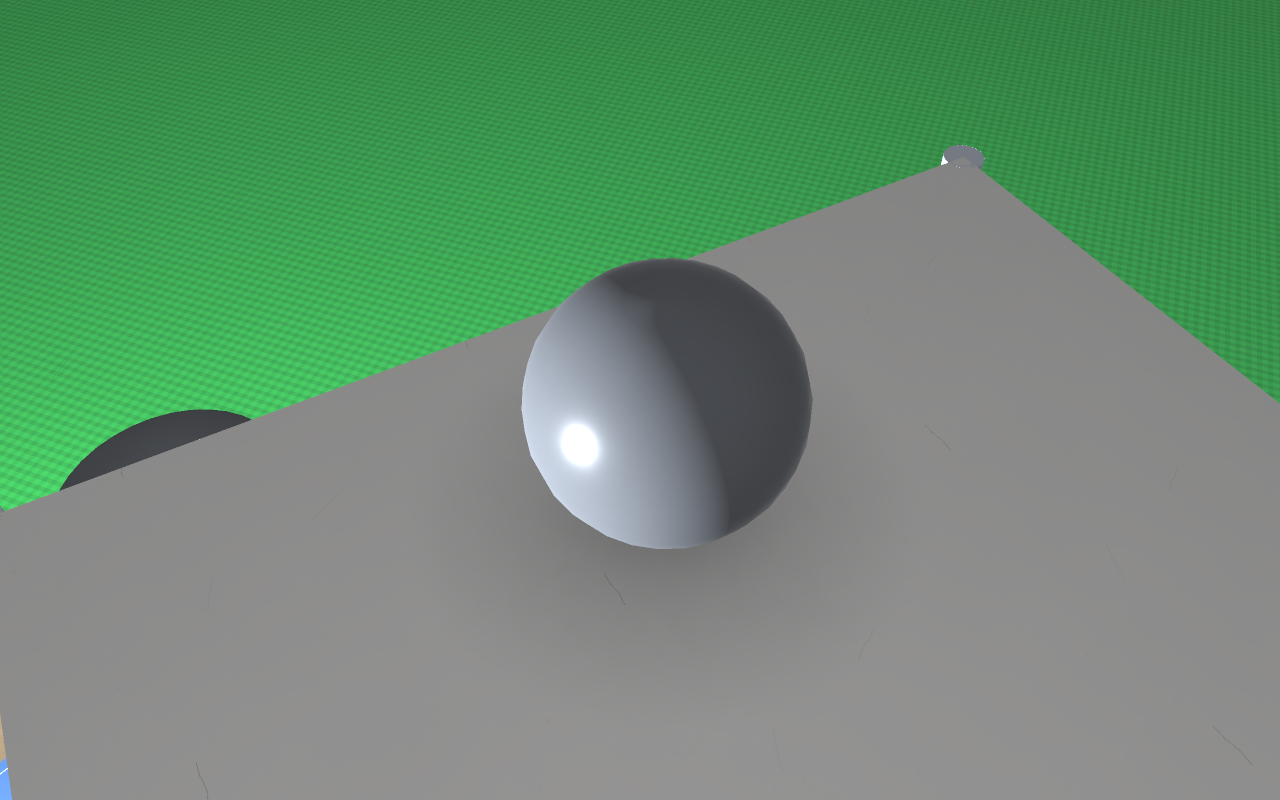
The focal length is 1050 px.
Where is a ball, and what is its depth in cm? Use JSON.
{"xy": [667, 403], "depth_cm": 20.9}
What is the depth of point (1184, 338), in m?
0.302
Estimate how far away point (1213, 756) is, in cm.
22.0
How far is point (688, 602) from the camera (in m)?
0.246
